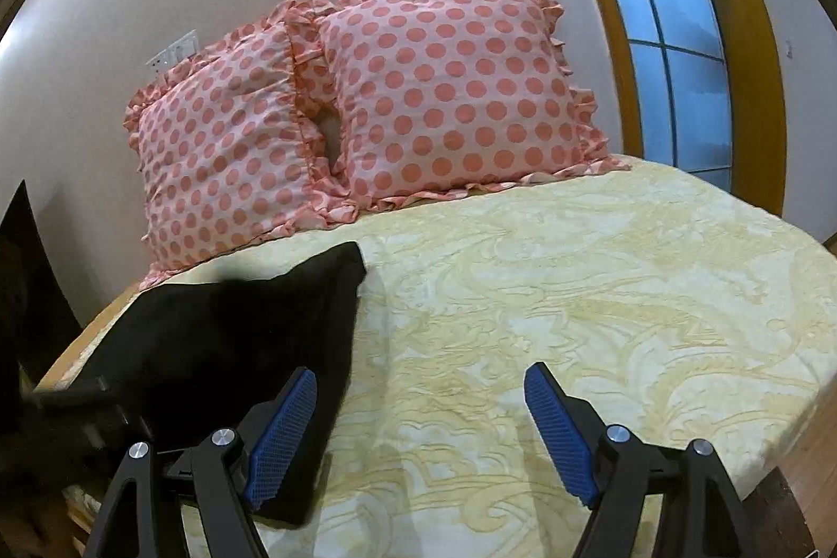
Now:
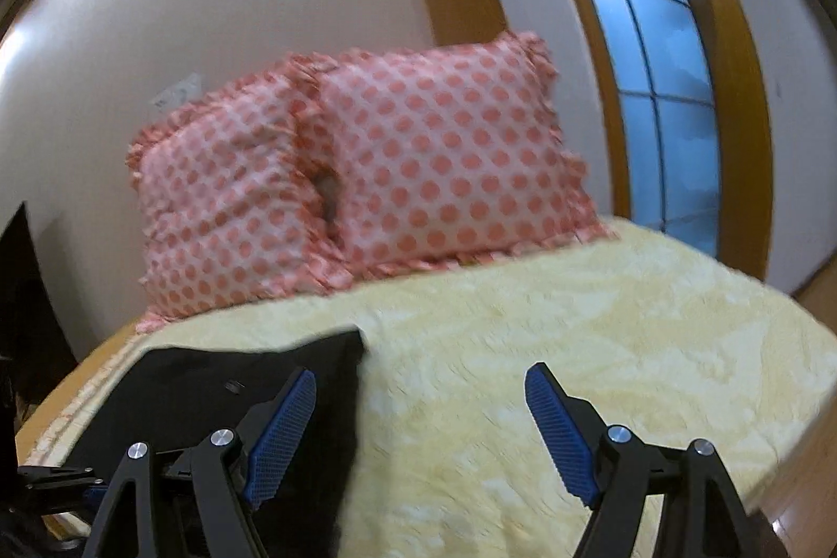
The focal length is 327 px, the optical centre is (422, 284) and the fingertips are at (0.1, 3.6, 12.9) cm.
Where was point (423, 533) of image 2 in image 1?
[424, 458]
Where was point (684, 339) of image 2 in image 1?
[710, 259]
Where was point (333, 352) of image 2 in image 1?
[327, 265]
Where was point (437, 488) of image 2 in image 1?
[441, 405]
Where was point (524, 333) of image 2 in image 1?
[539, 248]
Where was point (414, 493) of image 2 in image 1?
[415, 410]
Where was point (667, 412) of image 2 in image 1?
[701, 326]
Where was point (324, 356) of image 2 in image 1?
[317, 270]
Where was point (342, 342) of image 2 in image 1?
[337, 253]
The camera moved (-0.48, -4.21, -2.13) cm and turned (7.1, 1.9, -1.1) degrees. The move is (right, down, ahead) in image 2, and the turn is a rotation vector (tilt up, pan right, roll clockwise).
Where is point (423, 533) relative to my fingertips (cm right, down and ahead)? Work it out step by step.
In image 1: (424, 458)
Lens distortion: too large to triangulate
Depth by eye: about 13.5 cm
Right of the camera: about 0.1 cm
Down from the camera: about 13.1 cm
Offset = (right, down, depth) - fingertips = (0.1, 13.1, 13.5) - (0.1, 3.6, 12.9) = (0.0, 9.5, 0.6) cm
Is that point where the fingertips would close? no
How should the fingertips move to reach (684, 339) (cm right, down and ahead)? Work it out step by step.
In image 1: (710, 259)
Lens distortion: too large to triangulate
Depth by eye: about 22.7 cm
Right of the camera: about 24.3 cm
Down from the camera: about 5.1 cm
Offset = (right, down, depth) - fingertips = (24.3, 5.1, 22.7) - (0.1, 3.6, 12.9) = (24.2, 1.5, 9.8) cm
Is that point where the fingertips would close? no
